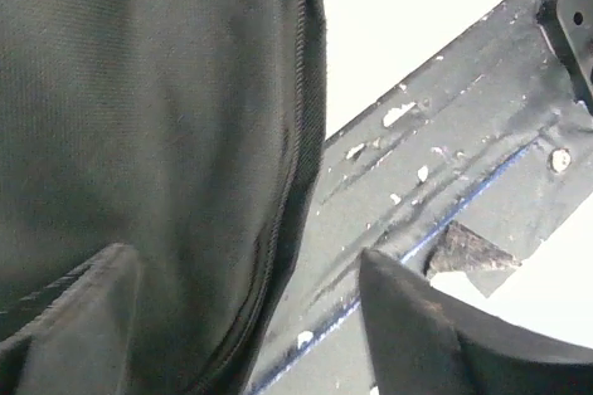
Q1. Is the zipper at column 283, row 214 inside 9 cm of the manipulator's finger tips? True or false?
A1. True.

